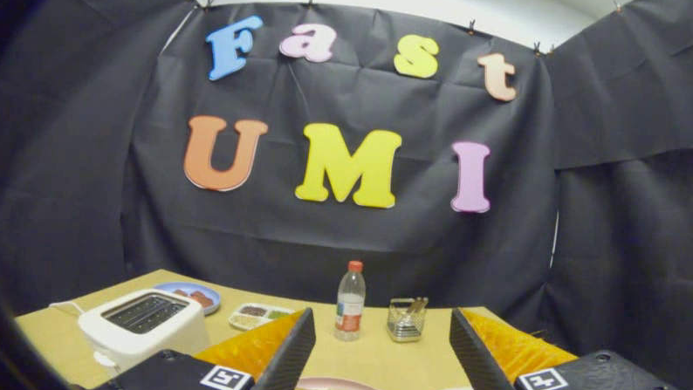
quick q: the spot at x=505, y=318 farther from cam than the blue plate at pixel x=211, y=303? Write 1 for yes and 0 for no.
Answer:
1
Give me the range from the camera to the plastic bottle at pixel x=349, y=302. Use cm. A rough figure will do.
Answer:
58
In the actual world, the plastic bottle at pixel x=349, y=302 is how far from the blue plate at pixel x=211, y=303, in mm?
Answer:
367
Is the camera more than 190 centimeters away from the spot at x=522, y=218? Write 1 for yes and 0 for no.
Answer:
0
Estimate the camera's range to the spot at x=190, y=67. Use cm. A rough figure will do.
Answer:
97
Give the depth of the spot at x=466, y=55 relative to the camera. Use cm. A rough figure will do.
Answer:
105
